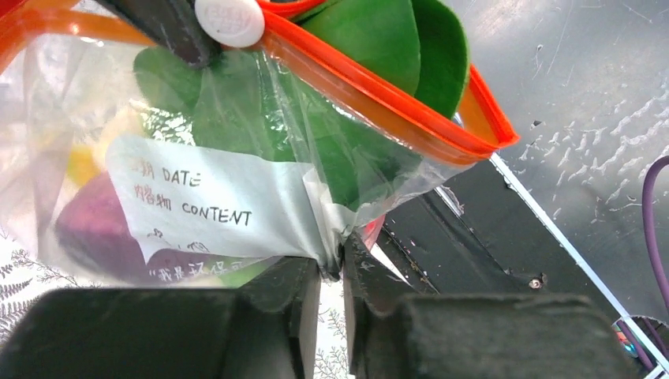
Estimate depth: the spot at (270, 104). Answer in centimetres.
Around 9.0 cm

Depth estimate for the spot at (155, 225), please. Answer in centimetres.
Around 11.5 cm

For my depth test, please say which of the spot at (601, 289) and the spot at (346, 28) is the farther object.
The spot at (601, 289)

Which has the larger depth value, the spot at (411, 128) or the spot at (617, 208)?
The spot at (617, 208)

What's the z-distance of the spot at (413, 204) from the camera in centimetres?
Around 32.7 cm

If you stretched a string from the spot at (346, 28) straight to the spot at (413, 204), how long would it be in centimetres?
Around 26.0 cm

